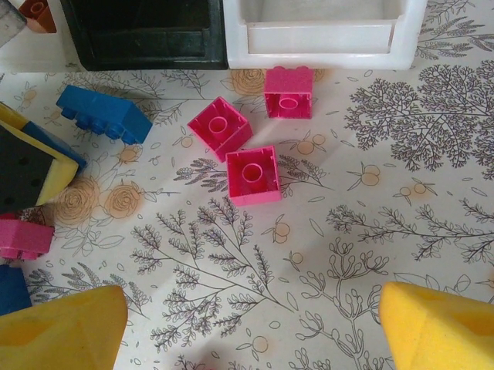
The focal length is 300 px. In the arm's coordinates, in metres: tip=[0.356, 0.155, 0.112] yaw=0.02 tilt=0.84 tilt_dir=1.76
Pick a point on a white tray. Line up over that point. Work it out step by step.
White tray: pixel (314, 34)
Going straight down, the gripper lands at: (282, 302)
Offset right in the image ~ 0.035 m
Offset up in the image ~ 0.160 m
Image right, in the arm's axes = (cos(yaw), sin(yaw)) = (cos(0.02), sin(0.02)) = (1.000, 0.020)
Image up, in the arm's axes = (-sin(yaw), cos(yaw)) = (-0.020, 1.000)
Move = offset right * image right + offset up * image up = 0.035 * (1.000, 0.020) + 0.160 * (-0.020, 1.000) = (0.032, 0.161) m
New position = tip + move = (0.356, 0.155) + (0.032, 0.161) = (0.388, 0.316) m
Distance to move = sqrt(0.032**2 + 0.161**2) = 0.164 m
Lined up before moving (within 0.02 m)? 0.164 >= 0.02, so no
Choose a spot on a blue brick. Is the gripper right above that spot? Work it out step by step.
Blue brick: pixel (100, 113)
Going straight down, the gripper lands at: (282, 302)
Offset right in the image ~ -0.119 m
Offset up in the image ~ 0.129 m
Image right, in the arm's axes = (cos(yaw), sin(yaw)) = (cos(0.02), sin(0.02)) = (1.000, 0.020)
Image up, in the arm's axes = (-sin(yaw), cos(yaw)) = (-0.020, 1.000)
Move = offset right * image right + offset up * image up = -0.119 * (1.000, 0.020) + 0.129 * (-0.020, 1.000) = (-0.122, 0.127) m
New position = tip + move = (0.356, 0.155) + (-0.122, 0.127) = (0.234, 0.282) m
Distance to move = sqrt((-0.122)**2 + 0.127**2) = 0.176 m
Lined up (within 0.02 m)? 0.176 >= 0.02, so no
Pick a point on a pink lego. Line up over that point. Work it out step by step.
Pink lego: pixel (220, 126)
Going straight down, the gripper lands at: (282, 302)
Offset right in the image ~ -0.035 m
Offset up in the image ~ 0.116 m
Image right, in the arm's axes = (cos(yaw), sin(yaw)) = (cos(0.02), sin(0.02)) = (1.000, 0.020)
Image up, in the arm's axes = (-sin(yaw), cos(yaw)) = (-0.020, 1.000)
Move = offset right * image right + offset up * image up = -0.035 * (1.000, 0.020) + 0.116 * (-0.020, 1.000) = (-0.037, 0.115) m
New position = tip + move = (0.356, 0.155) + (-0.037, 0.115) = (0.319, 0.270) m
Distance to move = sqrt((-0.037)**2 + 0.115**2) = 0.121 m
Lined up before moving (within 0.02 m)? 0.121 >= 0.02, so no
